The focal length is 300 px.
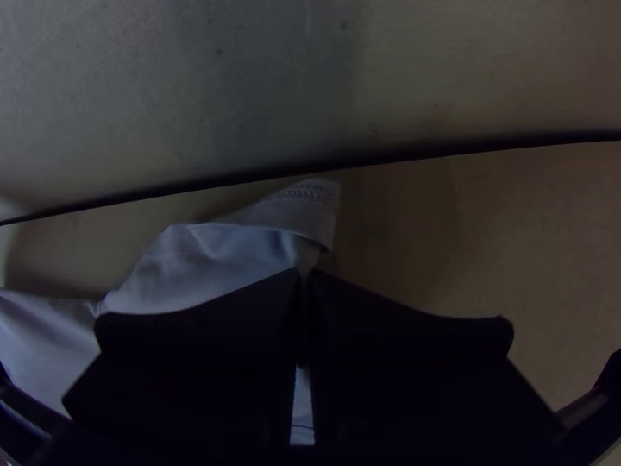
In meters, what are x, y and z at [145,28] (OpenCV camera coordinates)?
(-0.065, -0.078, 0.082)

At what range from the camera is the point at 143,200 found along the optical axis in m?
0.210

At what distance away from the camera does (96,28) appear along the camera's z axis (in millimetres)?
74

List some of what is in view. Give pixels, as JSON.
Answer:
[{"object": "stitched hem", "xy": [305, 198]}]

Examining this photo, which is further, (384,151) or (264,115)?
(384,151)

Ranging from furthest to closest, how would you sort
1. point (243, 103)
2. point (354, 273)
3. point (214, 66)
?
point (354, 273)
point (243, 103)
point (214, 66)

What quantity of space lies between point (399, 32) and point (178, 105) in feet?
0.367

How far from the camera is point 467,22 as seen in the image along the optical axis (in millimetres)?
80

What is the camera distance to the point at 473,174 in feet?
0.488

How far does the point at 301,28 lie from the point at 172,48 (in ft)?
0.178

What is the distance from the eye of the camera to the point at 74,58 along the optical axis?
8.6 cm

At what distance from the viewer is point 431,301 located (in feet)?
0.468

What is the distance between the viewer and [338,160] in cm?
18.4

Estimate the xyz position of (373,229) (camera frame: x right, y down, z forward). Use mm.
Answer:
(34, -2, 159)

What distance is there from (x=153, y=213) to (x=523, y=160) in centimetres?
25.7

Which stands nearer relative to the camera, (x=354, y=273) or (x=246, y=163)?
(x=354, y=273)

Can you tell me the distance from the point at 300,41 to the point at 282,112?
4.7 cm

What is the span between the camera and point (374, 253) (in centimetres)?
15.6
